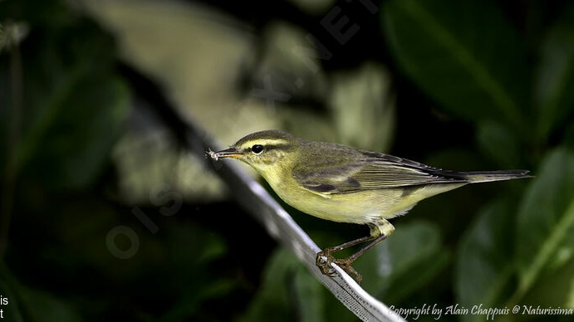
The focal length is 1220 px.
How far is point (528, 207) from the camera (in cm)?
55.8
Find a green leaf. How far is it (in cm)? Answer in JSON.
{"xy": [456, 46], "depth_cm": 61.2}
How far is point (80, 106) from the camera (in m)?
0.665
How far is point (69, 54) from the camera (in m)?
0.672
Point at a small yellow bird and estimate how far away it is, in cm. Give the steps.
Position in the image: (348, 182)
Opposite edges: (208, 153), (527, 175)
Size in the image = √((527 − 208)² + (175 − 153)²) = 320 px
Actual size ≈ 10.8 cm
Depth = focal length × actual size ÷ size in the image = 1220 × 10.8 ÷ 320 = 41.2 cm
